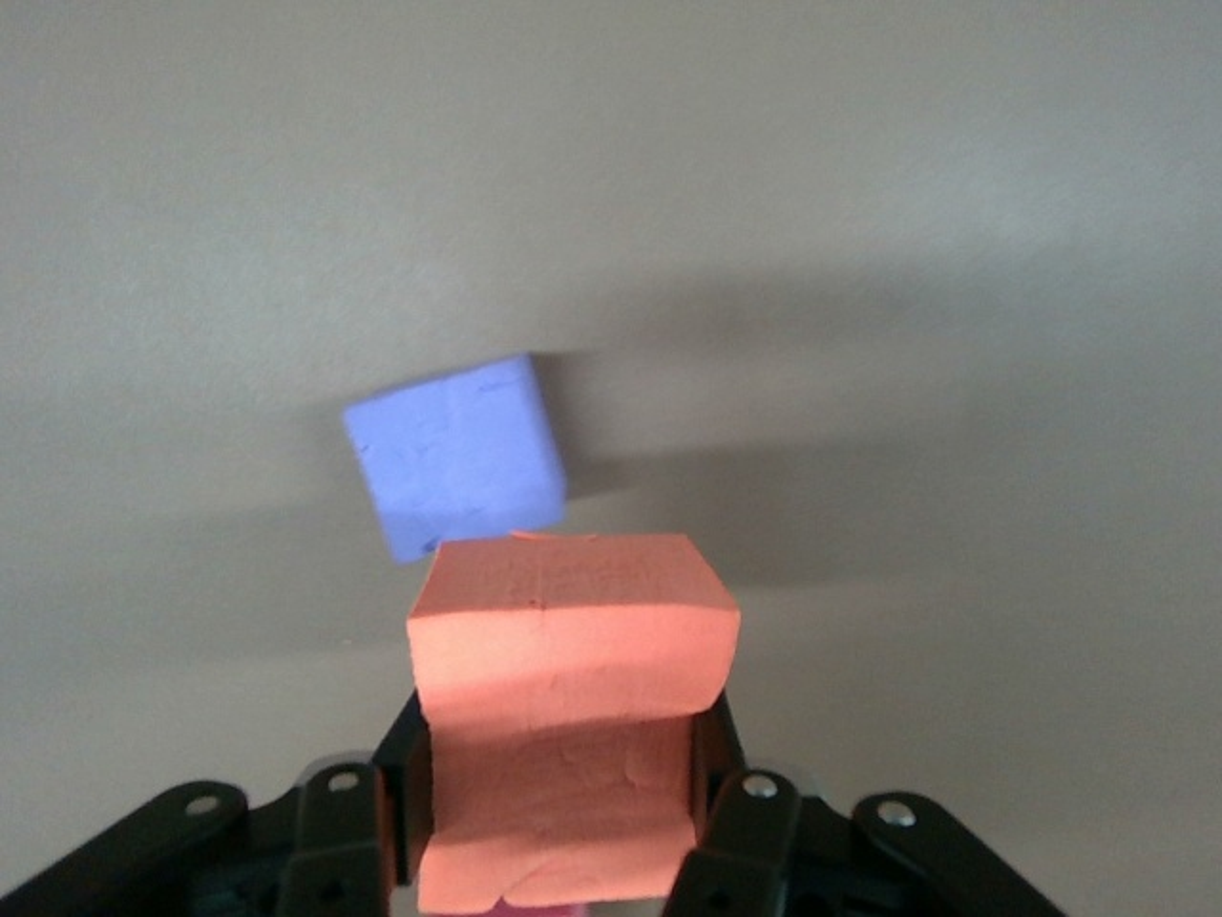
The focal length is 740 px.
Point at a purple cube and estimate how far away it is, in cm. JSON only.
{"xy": [455, 455], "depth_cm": 25.5}
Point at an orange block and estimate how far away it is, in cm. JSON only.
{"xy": [569, 719], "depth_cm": 14.0}
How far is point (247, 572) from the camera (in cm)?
31.9
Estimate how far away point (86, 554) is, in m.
0.314
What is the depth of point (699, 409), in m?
0.314
